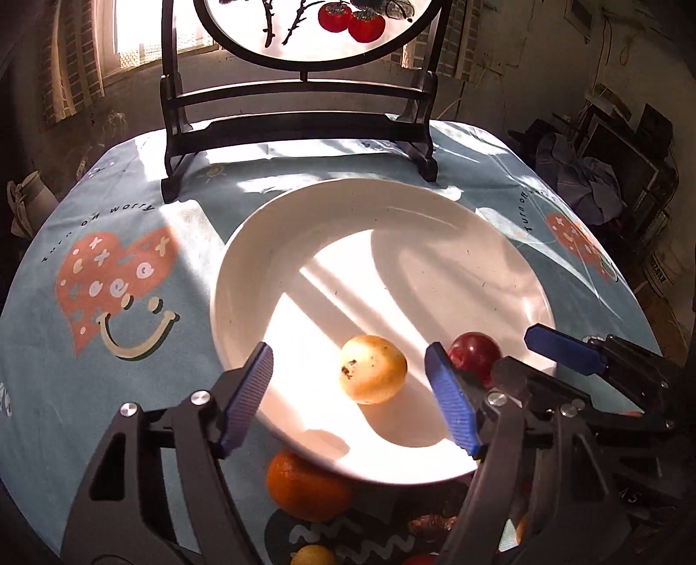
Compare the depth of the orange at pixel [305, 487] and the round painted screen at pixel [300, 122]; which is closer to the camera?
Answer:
The orange.
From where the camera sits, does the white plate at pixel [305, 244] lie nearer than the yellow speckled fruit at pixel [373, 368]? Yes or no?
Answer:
No.
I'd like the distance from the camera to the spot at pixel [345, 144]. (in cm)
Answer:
38.1 centimetres.
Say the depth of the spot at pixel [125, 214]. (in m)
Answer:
0.226 metres.
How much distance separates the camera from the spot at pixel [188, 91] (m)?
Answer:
0.628 metres.
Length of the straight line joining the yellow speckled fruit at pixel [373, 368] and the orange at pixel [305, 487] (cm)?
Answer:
6.9 centimetres.
